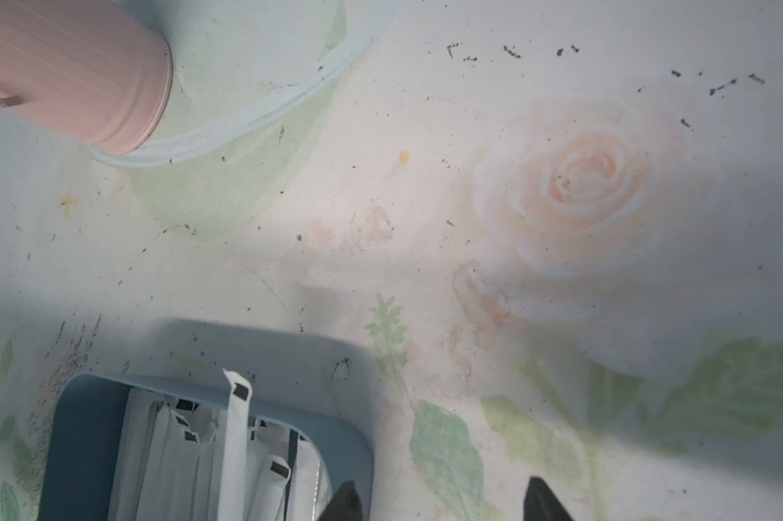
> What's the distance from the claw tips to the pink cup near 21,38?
Approx. 30.0 cm.
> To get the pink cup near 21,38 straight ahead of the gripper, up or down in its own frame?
Up.
